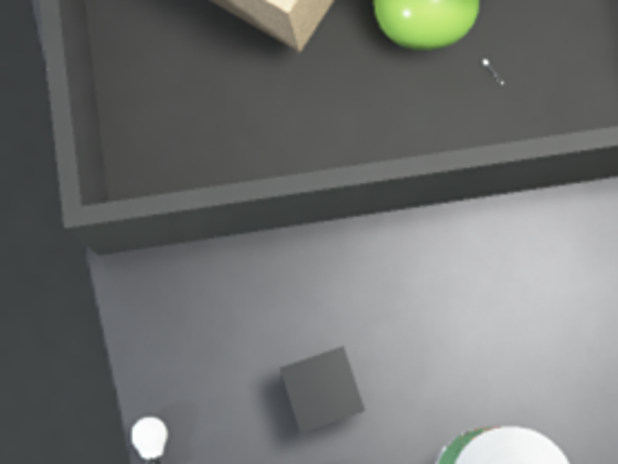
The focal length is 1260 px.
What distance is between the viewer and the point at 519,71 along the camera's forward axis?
0.88 m

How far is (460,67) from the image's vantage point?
879 mm

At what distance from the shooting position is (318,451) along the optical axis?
843 mm

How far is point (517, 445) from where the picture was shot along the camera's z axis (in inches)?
27.63
